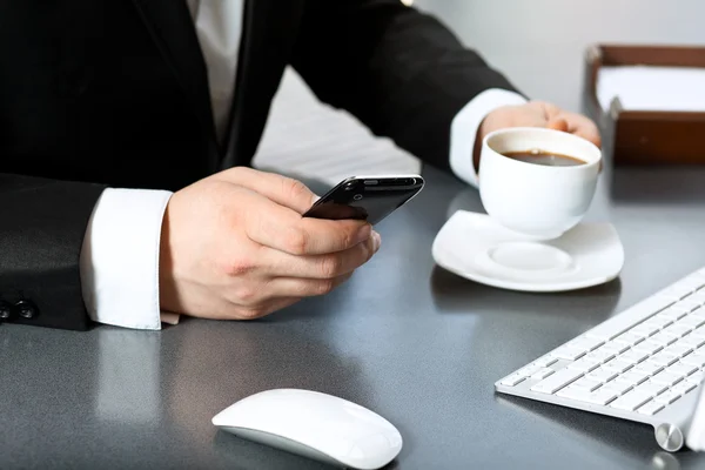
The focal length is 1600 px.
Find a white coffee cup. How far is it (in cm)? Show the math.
Position in the image: (536, 182)
Opposite edges: (479, 172), (593, 190)
Size in the image = √((593 - 479)² + (190 - 172)²) = 115 px
Physical size ≈ 8.2 cm
Depth = focal length × physical size / size in the image = 1600 × 8.2 / 115 = 114.1 cm
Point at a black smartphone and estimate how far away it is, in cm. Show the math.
Position in the image: (367, 197)
Opposite edges: (303, 214), (423, 185)
Size in the image = √((423 - 303)² + (214 - 185)²) = 123 px
Physical size ≈ 7.6 cm
Depth = focal length × physical size / size in the image = 1600 × 7.6 / 123 = 98.9 cm
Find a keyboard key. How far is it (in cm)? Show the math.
Position in the image: (557, 381)
Opposite edges: (532, 390), (579, 371)
Size in the image = √((579 - 532)² + (390 - 371)²) = 51 px
Physical size ≈ 3.1 cm
Depth = focal length × physical size / size in the image = 1600 × 3.1 / 51 = 97.3 cm
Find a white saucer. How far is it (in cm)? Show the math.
Position in the image: (526, 255)
Opposite edges: (432, 248), (623, 262)
Size in the image = √((623 - 432)² + (262 - 248)²) = 192 px
Physical size ≈ 13.8 cm
Depth = focal length × physical size / size in the image = 1600 × 13.8 / 192 = 115.0 cm
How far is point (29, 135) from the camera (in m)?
1.251
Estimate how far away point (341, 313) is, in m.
1.081
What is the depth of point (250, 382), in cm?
98.2
